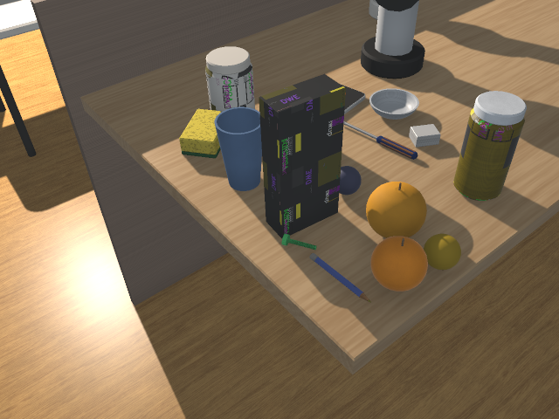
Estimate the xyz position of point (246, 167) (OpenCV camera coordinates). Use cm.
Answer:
(-4.4, -5.7, 73.1)

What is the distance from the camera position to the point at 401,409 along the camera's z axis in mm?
1209

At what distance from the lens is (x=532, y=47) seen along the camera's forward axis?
106.2cm

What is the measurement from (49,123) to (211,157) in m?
1.532

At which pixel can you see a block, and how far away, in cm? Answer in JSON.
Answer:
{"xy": [424, 135], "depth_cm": 81.8}

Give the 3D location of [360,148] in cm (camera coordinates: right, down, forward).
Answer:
(12.4, -9.3, 83.1)

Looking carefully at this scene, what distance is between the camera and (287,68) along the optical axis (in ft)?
3.361

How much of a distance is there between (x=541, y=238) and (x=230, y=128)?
3.937ft

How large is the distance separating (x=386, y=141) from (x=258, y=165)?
8.35 inches

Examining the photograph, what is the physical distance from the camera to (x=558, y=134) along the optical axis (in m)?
0.844

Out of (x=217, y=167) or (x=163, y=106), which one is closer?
(x=217, y=167)

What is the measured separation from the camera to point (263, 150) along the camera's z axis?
0.634 meters

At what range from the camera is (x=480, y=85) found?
3.155 feet

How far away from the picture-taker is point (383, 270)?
596 mm

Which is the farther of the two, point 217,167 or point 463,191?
point 217,167

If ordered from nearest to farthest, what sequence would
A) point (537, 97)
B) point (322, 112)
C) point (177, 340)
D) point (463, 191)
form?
point (322, 112)
point (463, 191)
point (537, 97)
point (177, 340)

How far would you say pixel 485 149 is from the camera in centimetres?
67.6

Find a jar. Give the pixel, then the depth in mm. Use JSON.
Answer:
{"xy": [230, 78], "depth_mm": 828}

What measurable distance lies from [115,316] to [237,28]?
31.08 inches
